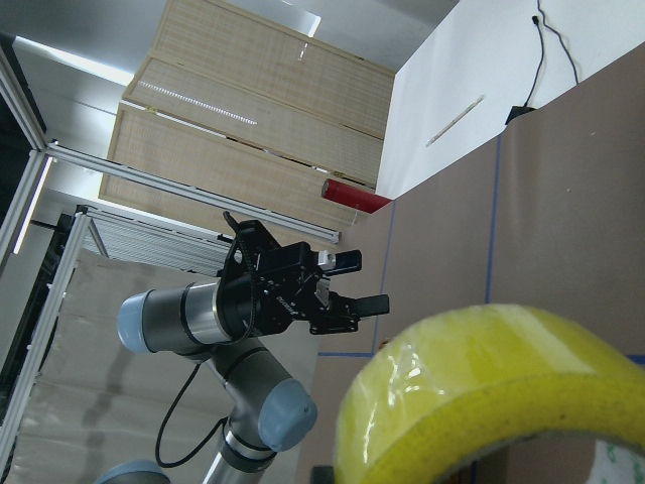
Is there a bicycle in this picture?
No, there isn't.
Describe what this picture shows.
A tilted view of a workspace shows a grey robot arm with light blue joint caps and a black gripper, a shiny yellow curved object up close, and a brown surface marked with blue lines.
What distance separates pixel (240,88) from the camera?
~2.155 m
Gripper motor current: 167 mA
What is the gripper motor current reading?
167 mA
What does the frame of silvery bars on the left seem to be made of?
The frame seems to be made of metal, probably aluminium.
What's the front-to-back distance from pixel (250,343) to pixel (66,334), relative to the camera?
~1.173 m
